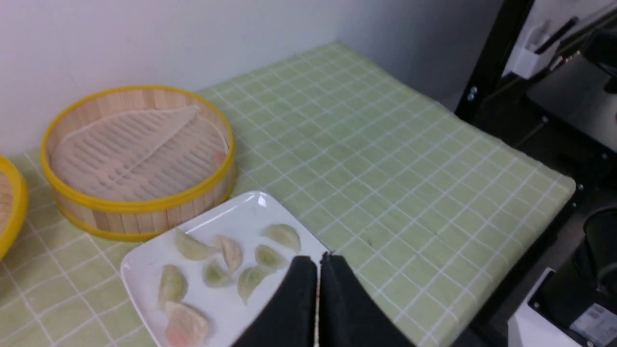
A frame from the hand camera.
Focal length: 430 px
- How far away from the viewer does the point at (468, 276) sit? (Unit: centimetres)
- 62.0 centimetres.
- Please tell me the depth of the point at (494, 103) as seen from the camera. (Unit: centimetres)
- 102.0 centimetres.
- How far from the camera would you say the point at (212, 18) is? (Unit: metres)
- 0.761 metres.
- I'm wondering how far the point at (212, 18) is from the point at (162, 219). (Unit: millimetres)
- 388 millimetres.
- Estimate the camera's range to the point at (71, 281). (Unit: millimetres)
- 527 millimetres.
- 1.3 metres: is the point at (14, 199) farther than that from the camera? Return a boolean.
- False
